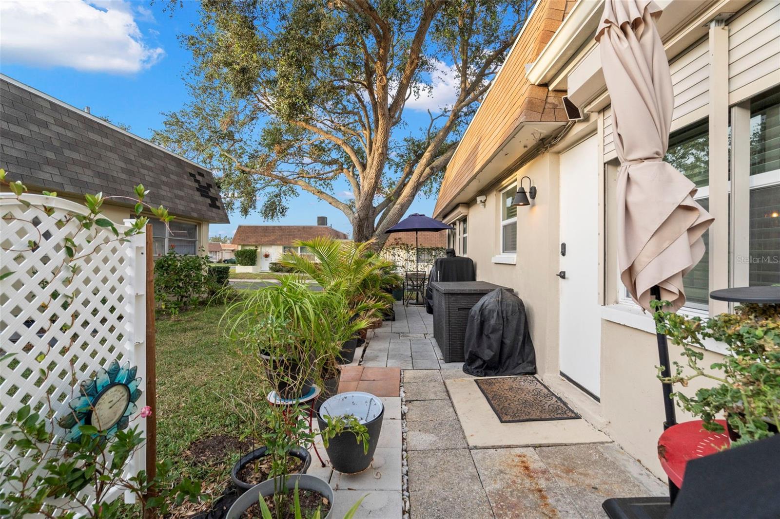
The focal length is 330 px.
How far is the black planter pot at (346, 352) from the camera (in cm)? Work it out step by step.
Opposite edges: (351, 338), (344, 364)
Physical span ≈ 35.6 cm
Apparent span = √((351 - 344)² + (364 - 338)²) = 27 px
Depth = focal length × physical span / apparent span = 330 × 35.6 / 27 = 435.1 cm
